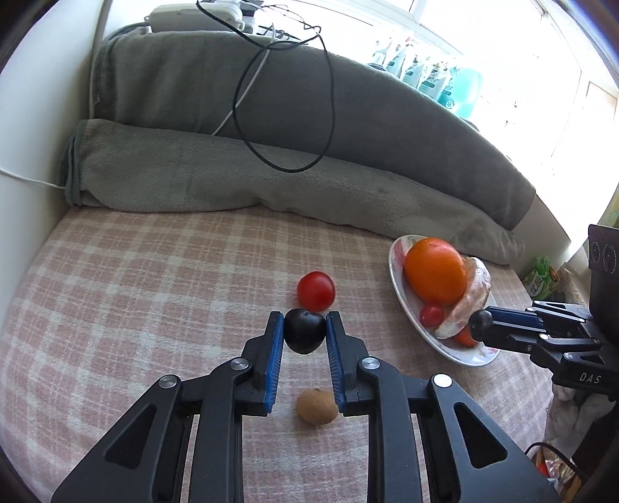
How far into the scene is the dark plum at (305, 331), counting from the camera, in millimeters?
114 mm or so.
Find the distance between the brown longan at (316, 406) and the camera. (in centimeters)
I'd say 12.4 cm.
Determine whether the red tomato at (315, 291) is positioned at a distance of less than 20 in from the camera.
yes
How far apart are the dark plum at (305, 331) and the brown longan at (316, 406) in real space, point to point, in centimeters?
Somewhere around 5.6 cm.
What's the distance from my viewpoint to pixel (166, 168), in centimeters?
It's 21.7 cm away.
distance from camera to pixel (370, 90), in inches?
I'd estimate 8.7 in.
